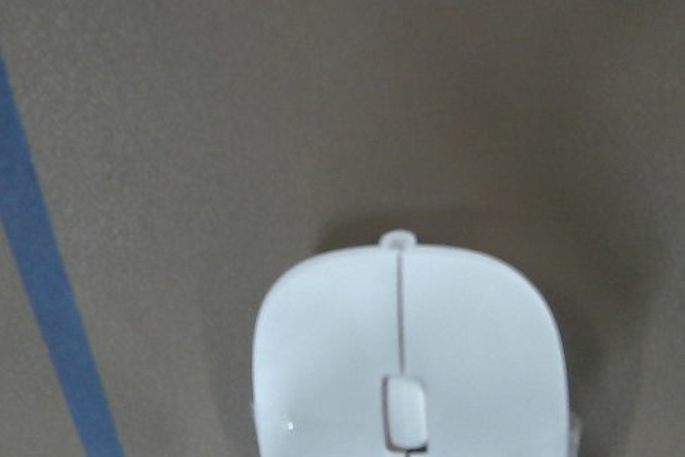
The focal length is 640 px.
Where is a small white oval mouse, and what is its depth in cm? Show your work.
Position in the image: (409, 373)
Edge pixels: (255, 399), (567, 399)
Size in the image = 567 - 255 = 312 px
Actual size ≈ 6.0 cm
Distance = focal length · actual size / size in the image = 640 · 6.0 / 312 = 12.3 cm
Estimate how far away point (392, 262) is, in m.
0.112
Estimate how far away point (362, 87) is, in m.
0.107
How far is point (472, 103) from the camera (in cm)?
10.7
